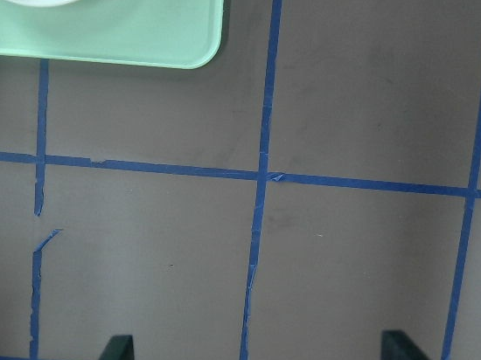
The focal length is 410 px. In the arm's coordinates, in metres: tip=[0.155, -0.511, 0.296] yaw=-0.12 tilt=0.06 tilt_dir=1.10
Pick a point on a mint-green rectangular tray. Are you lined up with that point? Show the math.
Mint-green rectangular tray: pixel (138, 24)
Going straight down, the gripper lands at: (232, 235)
Offset right in the picture: about -0.094 m
Offset up in the picture: about 0.226 m
Picture right, in the arm's axes = (cos(yaw), sin(yaw)) = (cos(-0.12), sin(-0.12)) = (0.993, -0.120)
Picture up, in the arm's axes = (-sin(yaw), cos(yaw)) = (0.120, 0.993)
Move = offset right * picture right + offset up * picture up = -0.094 * (0.993, -0.120) + 0.226 * (0.120, 0.993) = (-0.066, 0.236) m
Target = tip + move = (0.155, -0.511) + (-0.066, 0.236) = (0.089, -0.275) m
Length of the move = sqrt((-0.066)^2 + 0.236^2) = 0.245 m
Lined up (within 0.02 m)? 0.245 >= 0.02, so no
